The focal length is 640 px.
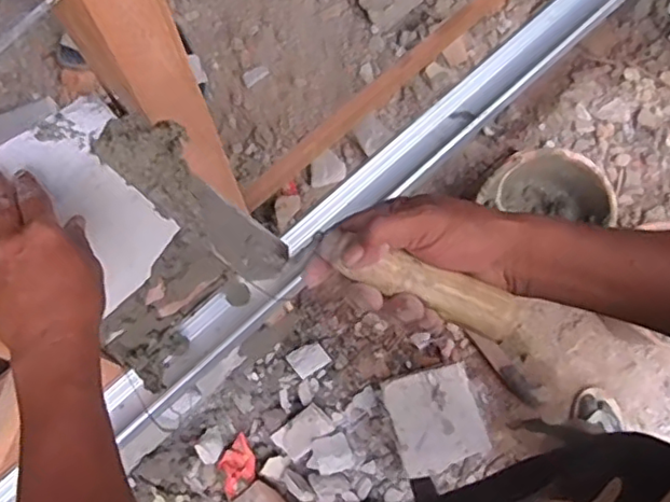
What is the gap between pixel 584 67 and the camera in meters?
1.554

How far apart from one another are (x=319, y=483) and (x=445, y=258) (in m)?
0.975

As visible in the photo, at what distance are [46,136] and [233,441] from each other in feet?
2.856

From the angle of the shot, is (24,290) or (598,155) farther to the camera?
(598,155)

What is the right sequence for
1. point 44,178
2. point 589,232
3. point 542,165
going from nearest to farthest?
point 589,232 → point 44,178 → point 542,165

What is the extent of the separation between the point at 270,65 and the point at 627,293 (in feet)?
4.202

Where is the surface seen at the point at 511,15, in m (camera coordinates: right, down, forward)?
(0.433, -0.575, 1.582)

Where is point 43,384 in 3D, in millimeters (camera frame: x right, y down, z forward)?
(-190, 87, 418)

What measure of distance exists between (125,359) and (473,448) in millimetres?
705

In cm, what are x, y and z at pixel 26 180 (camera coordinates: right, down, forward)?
(-24.3, -5.5, 51.2)

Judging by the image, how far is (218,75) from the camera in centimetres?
155.8

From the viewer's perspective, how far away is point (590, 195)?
1301mm

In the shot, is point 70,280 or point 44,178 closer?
point 70,280

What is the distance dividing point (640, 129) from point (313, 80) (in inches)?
30.28

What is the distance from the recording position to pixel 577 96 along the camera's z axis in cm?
151.9

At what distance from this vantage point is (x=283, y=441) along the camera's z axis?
1301 millimetres

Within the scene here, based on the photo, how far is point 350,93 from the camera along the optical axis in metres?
1.556

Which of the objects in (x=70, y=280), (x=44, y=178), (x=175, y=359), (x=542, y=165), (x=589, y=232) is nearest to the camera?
(x=589, y=232)

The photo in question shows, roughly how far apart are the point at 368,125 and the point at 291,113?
0.184m

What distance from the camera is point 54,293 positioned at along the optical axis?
44.6 centimetres

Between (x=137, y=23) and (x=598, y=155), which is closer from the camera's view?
(x=137, y=23)

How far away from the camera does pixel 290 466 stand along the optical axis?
1277mm

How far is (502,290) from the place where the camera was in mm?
418
